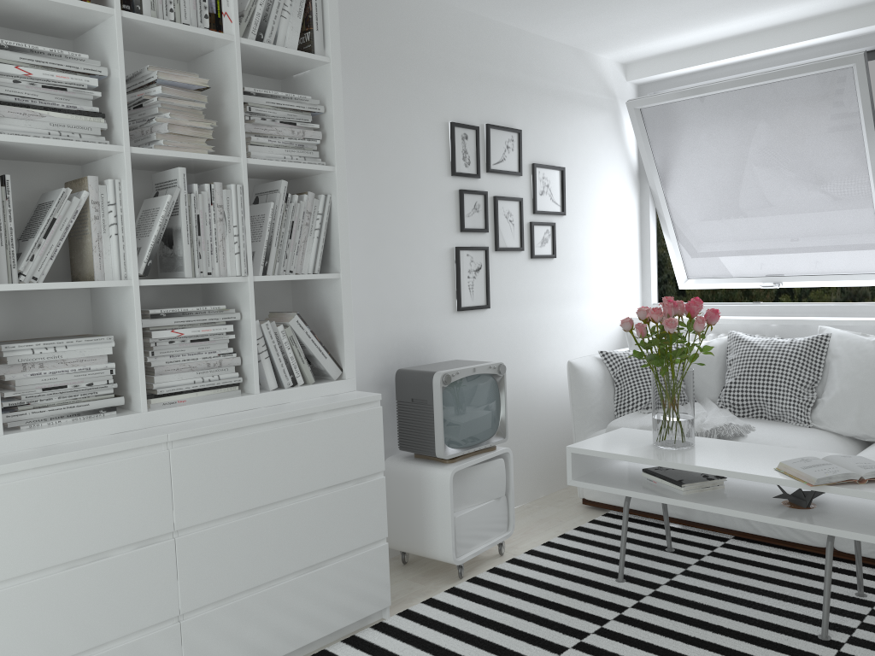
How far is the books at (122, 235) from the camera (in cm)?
222.4
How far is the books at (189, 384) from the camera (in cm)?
241.4
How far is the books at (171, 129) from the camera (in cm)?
237.8
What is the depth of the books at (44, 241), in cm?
208.9
